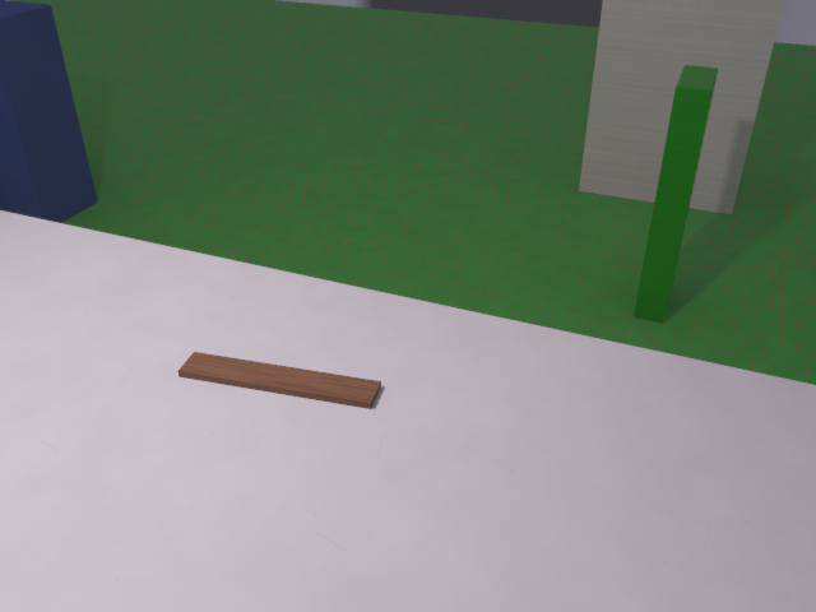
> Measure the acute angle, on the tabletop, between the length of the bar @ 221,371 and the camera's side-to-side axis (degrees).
15°
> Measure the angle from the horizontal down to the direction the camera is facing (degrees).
32°
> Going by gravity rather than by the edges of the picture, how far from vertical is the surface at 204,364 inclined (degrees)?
90°
